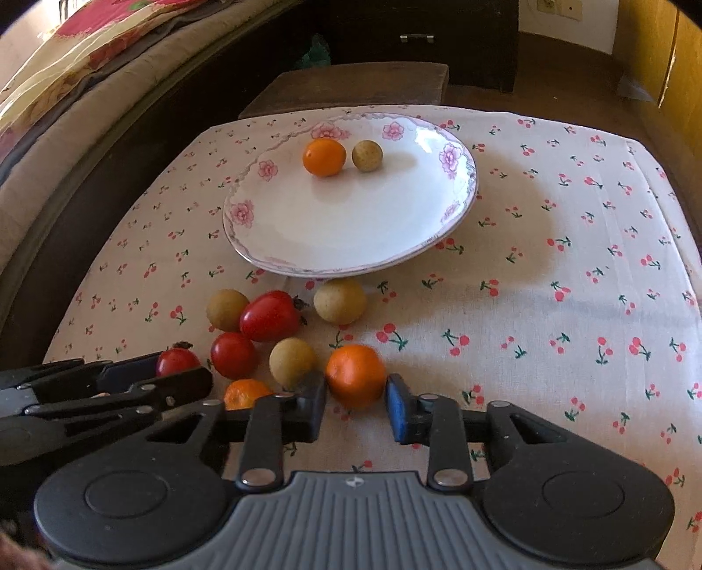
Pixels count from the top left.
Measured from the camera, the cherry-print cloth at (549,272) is 18.7 cm away.
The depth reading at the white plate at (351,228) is 23.0 cm.
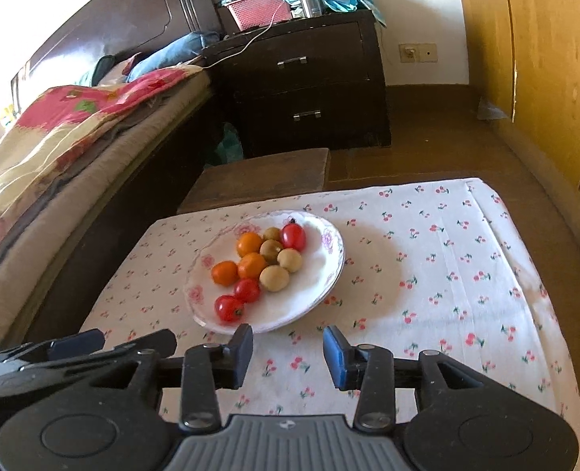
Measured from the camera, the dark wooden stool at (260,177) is 54.3 cm away.
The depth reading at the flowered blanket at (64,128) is 52.7 cm.
